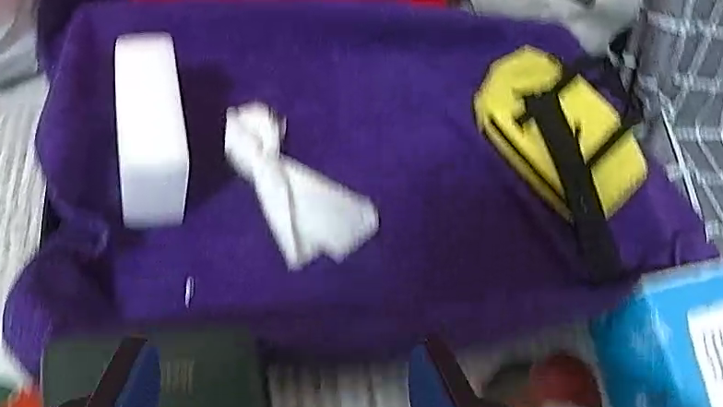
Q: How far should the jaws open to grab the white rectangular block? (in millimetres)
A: 30
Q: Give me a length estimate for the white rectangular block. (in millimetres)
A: 96
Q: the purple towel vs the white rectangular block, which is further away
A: purple towel
